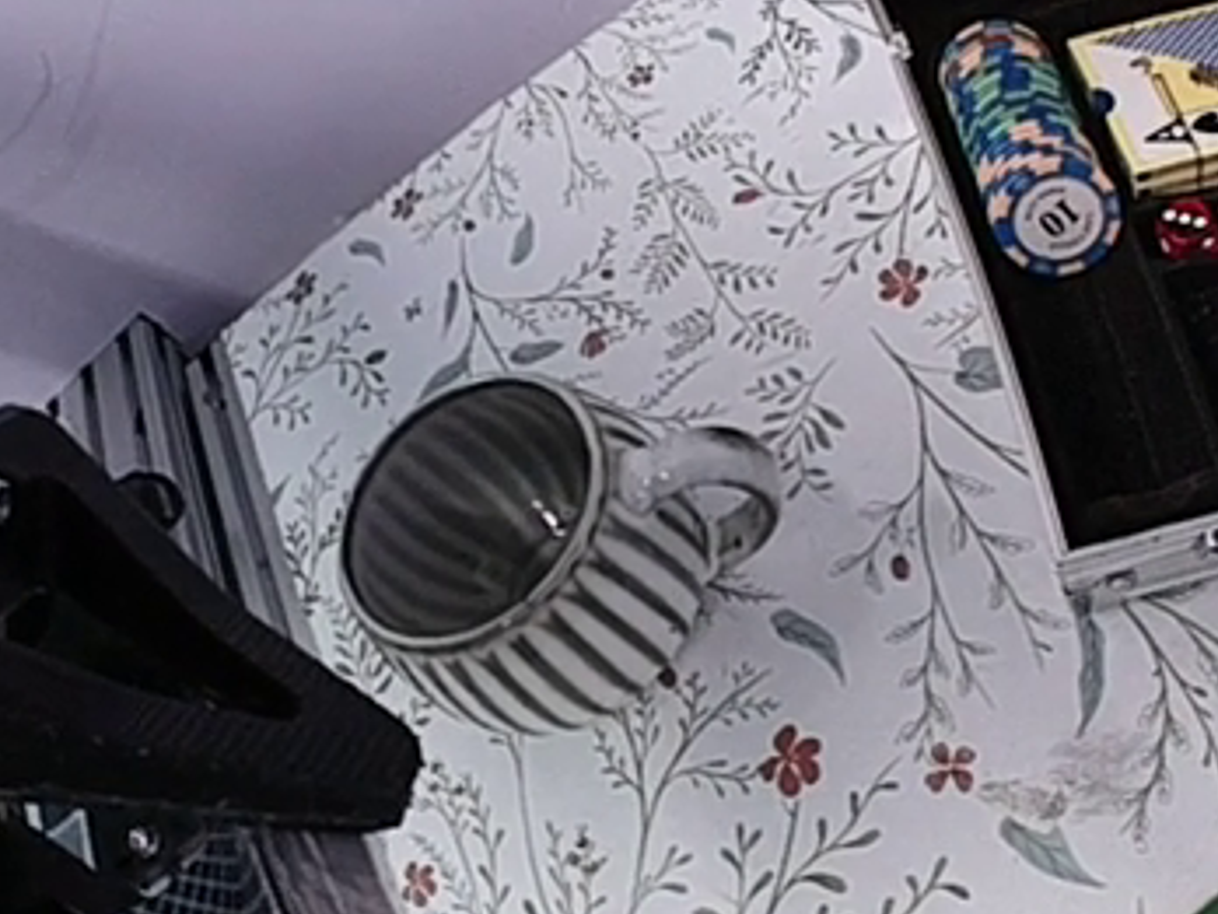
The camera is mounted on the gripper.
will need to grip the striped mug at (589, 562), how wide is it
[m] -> roughly 0.105 m
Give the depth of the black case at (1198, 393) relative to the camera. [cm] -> It's 28.3 cm away.
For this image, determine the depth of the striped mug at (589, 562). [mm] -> It's about 303 mm away.
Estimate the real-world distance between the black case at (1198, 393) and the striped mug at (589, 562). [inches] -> roughly 6.8 in
